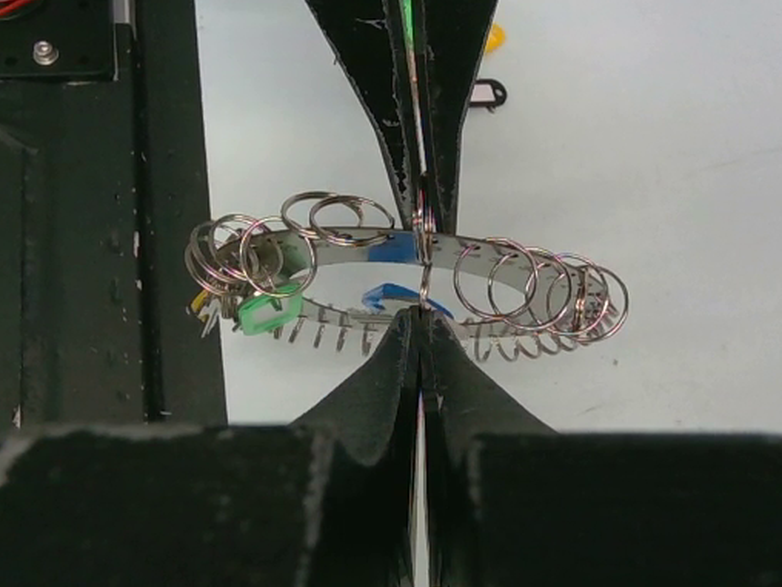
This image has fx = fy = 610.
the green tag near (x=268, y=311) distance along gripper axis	3.9 centimeters
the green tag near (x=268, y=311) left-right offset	5.5 centimeters left
